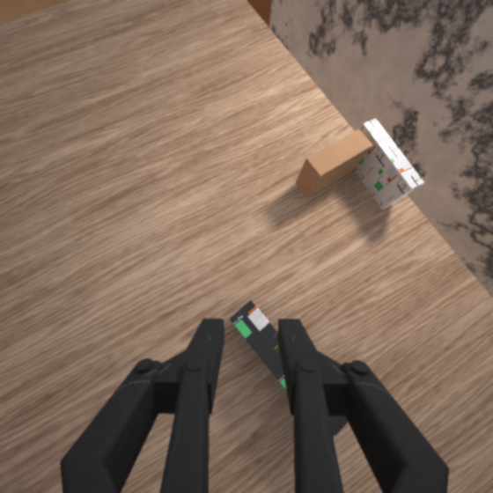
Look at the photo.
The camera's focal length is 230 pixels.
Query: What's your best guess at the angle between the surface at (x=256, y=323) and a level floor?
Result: 0 deg.
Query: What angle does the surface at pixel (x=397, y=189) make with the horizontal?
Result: 90 deg.
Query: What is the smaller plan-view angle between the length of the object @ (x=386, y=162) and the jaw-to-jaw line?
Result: 64 deg.
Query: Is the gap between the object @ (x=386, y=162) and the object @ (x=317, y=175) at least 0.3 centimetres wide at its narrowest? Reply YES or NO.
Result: YES.
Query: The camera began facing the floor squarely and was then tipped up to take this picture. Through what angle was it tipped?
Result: 15 deg.
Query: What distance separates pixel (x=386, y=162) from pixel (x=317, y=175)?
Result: 10.3 centimetres.
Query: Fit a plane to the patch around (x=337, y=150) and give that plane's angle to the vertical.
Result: 90 deg.
